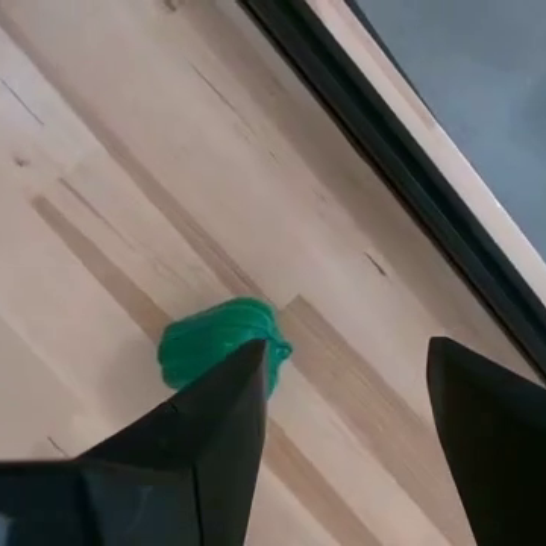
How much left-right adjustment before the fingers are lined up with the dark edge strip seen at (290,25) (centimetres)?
The horizontal offset in the image from the tool tip to the dark edge strip seen at (290,25) is 2.0 centimetres left.
